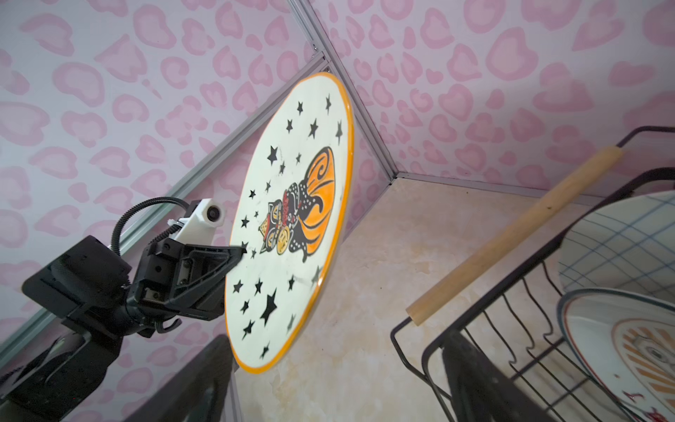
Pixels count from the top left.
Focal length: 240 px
Query: In a list sorted by decreasing x-coordinate, would an object exactly at the image centre come after or before the light wooden bar handle at (584, 176)?
Result: After.
Query: Which side of the image centre is crowded by the light wooden bar handle at (584, 176), left or right?
Result: Right.
